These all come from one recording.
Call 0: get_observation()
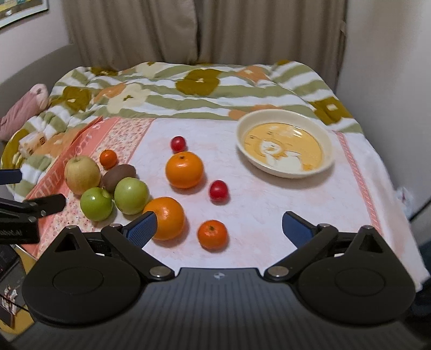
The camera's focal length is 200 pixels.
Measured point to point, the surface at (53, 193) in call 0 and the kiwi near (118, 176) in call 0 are 168 mm apart.
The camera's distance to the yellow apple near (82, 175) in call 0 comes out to 284 mm.
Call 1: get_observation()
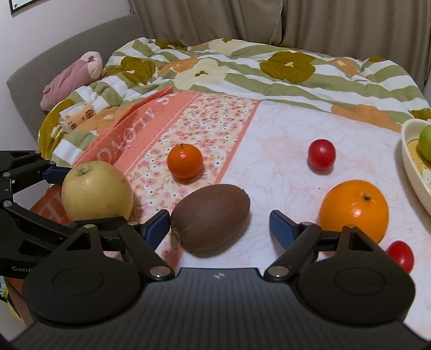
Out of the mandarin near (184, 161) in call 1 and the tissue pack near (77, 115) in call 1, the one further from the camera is the tissue pack.
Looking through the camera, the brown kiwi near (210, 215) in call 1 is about 140 mm away.
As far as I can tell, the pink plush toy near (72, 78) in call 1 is 726 mm from the camera.
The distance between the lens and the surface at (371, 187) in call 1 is 120 mm.
